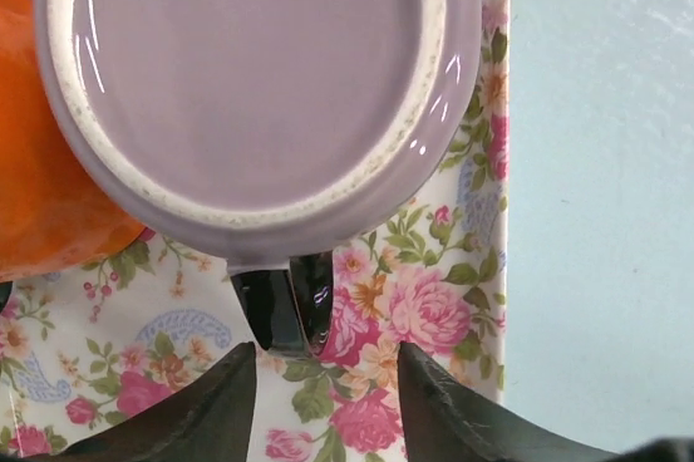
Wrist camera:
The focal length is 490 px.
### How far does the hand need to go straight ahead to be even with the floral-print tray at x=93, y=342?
Around 3.1 cm to go.

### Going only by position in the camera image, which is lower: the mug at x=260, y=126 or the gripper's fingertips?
In the camera image, the gripper's fingertips appear lower than the mug at x=260, y=126.

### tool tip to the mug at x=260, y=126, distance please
Estimated at 8.1 cm.

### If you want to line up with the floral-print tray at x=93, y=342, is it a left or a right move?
Left.

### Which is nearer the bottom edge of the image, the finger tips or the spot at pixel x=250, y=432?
The spot at pixel x=250, y=432 is closer to the bottom edge than the finger tips.

